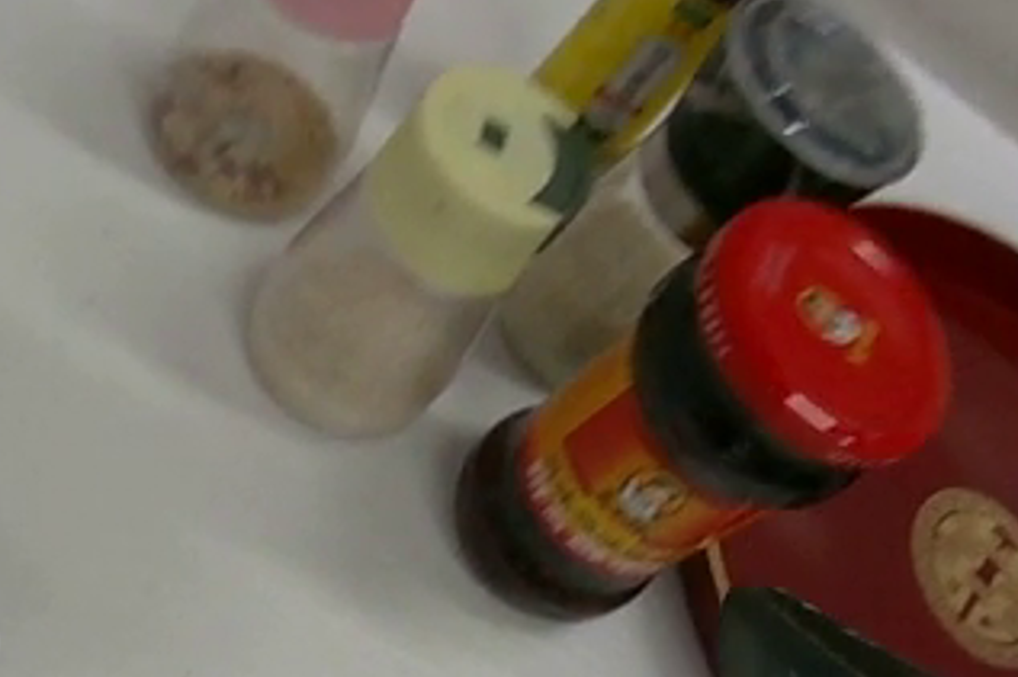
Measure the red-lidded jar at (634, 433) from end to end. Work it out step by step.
True size ~ 13.9 cm
Opposite edges: (458, 526), (919, 285)
Size in the image = sqrt((919 - 458)**2 + (526 - 285)**2) = 520 px
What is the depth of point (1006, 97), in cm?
62.1
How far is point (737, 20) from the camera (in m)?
0.32
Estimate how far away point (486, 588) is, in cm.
37.3
